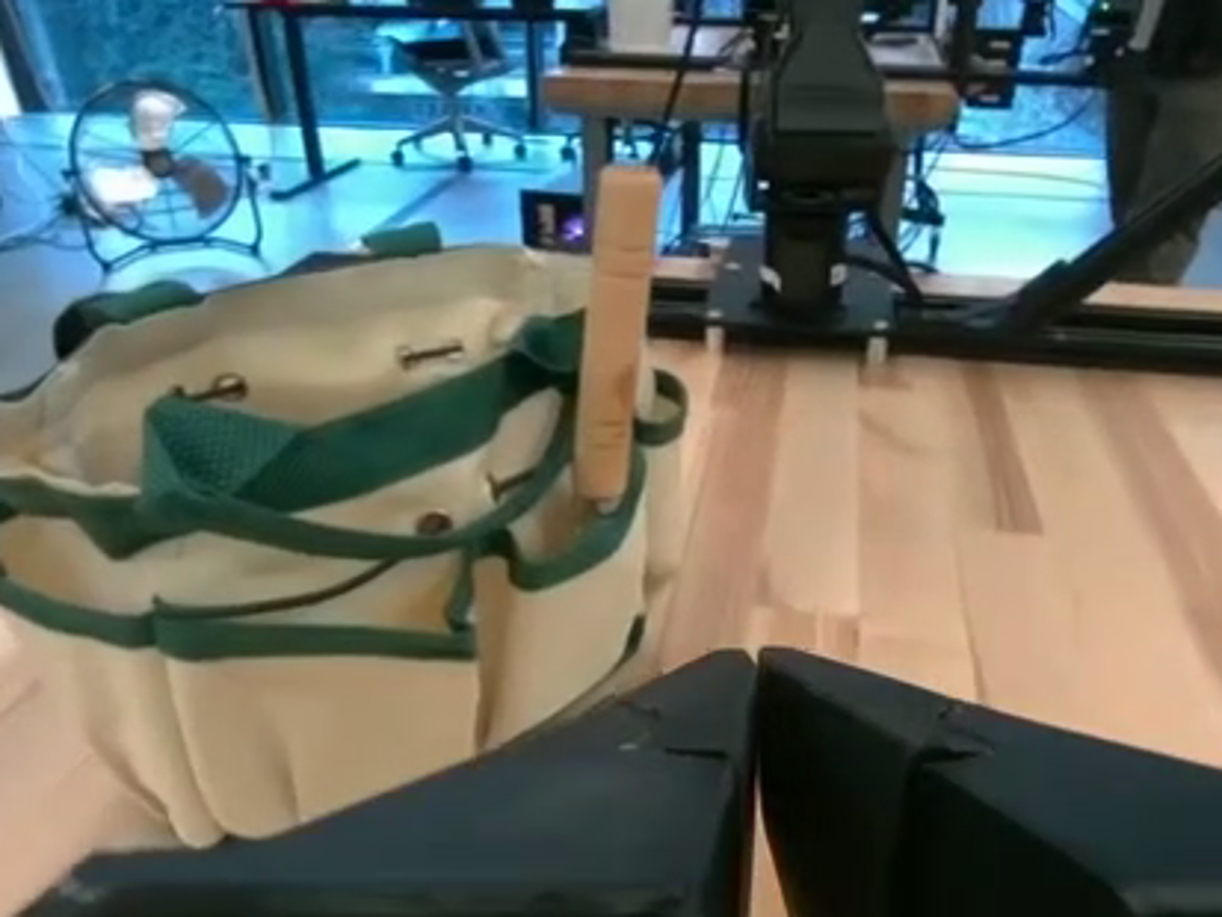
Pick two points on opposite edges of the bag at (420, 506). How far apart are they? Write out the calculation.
Physical size ≈ 20.3 cm
Endpoints: (3, 609), (681, 442)
Size in the image = sqrt((681 - 3)^2 + (609 - 442)^2) = 698 px
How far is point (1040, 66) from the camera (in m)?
1.994
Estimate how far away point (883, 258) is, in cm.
65.3
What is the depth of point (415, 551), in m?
0.241
